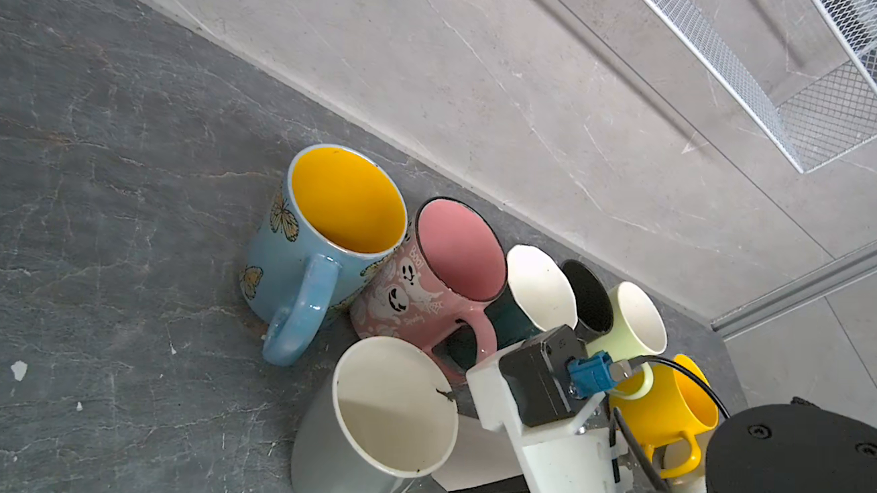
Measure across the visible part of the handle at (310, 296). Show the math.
Actual size ≈ 7.2 cm
Opposite edges: (272, 363), (332, 260)
Size in pixels = √((332 − 272)² + (363 − 260)²) = 119 px
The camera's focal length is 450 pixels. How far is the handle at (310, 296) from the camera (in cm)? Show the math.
Depth = focal length × actual size ÷ size in pixels = 450 × 7.2 ÷ 119 = 27.2 cm
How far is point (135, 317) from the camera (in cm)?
29.1
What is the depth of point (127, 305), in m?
0.29
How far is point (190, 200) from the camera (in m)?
0.35
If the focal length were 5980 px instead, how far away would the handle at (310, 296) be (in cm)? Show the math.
Depth = focal length × actual size ÷ size in pixels = 5980 × 7.2 ÷ 119 = 361.8 cm
